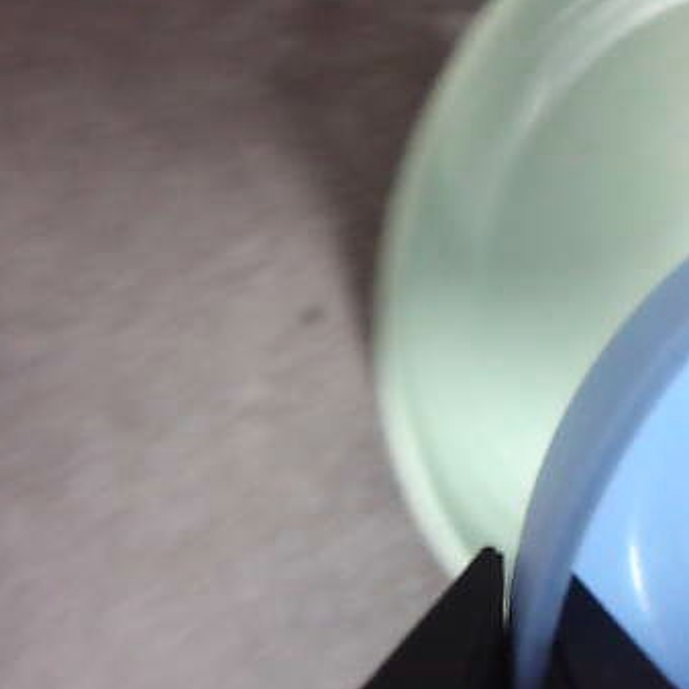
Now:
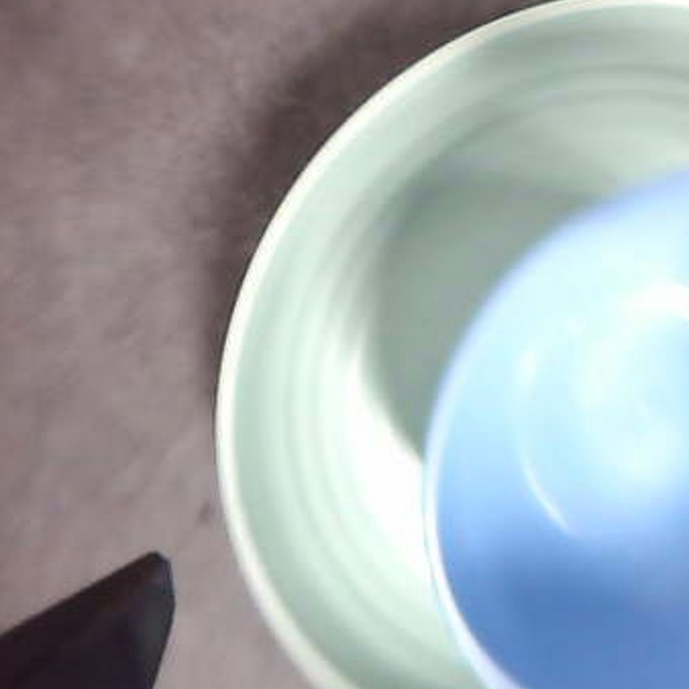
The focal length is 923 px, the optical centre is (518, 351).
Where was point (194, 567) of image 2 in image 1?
[281, 373]
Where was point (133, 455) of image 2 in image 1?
[246, 225]
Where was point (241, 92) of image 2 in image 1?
out of view
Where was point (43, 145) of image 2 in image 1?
out of view
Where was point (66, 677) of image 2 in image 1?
on the gripper
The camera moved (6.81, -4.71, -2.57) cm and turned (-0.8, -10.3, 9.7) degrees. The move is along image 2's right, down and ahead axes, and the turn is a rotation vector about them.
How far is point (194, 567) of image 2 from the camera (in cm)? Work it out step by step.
Match in image 1: (281, 373)
Lens distortion: small
Corrected for the turn = (281, 373) rotated by (0.8, 10.3, -9.7) degrees = (457, 384)
Disparity in x = 457 - 194 = 263 px
Pixels from centre = 457 - 518 = -61 px
Depth = (focal length × move right - pixels from centre × move ahead) / disparity = (923 × 6.81 - (-61) × (-2.57)) / 263 = (6285.63 - 156.77) / 263 = 6128.86 / 263 = 23.3 cm
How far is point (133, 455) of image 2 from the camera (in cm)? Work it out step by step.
Match in image 1: (246, 225)
Lens distortion: small
Corrected for the turn = (246, 225) rotated by (0.8, 10.3, -9.7) degrees = (400, 249)
Disparity in x = 400 - 133 = 267 px
Pixels from centre = 400 - 518 = -118 px
Depth = (focal length × move right - pixels from centre × move ahead) / disparity = (923 × 6.81 - (-118) × (-2.57)) / 267 = (6285.63 - 303.26) / 267 = 5982.37 / 267 = 22.4 cm
